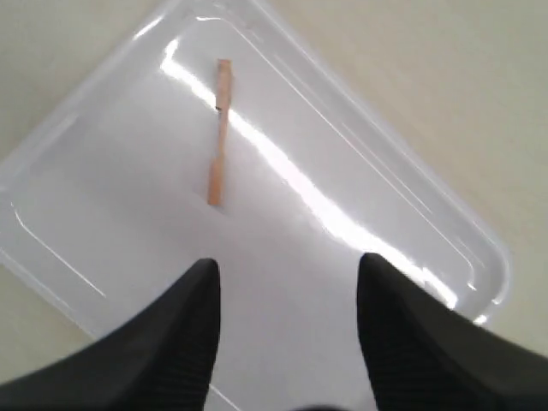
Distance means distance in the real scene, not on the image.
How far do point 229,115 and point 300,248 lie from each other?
0.282 feet

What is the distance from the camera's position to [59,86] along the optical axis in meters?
0.22

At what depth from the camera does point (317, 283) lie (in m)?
0.25

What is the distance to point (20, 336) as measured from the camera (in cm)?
22.8

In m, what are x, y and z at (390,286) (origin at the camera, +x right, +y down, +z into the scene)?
(0.026, 0.022, 0.095)

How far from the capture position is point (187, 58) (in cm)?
22.9

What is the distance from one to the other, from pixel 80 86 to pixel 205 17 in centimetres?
7.6

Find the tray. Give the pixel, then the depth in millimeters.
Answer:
(112, 258), 231 millimeters

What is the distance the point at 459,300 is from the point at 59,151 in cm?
24.3

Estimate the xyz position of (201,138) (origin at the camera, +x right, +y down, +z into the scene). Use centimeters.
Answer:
(-3.9, -2.8, 23.3)

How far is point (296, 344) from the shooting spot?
0.810 feet

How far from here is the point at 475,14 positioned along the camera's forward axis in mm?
244

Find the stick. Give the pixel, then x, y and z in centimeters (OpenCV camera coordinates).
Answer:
[220, 132], at (-2.9, -3.1, 23.4)

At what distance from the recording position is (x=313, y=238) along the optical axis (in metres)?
0.24

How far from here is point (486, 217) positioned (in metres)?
0.25

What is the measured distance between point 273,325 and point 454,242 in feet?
0.39
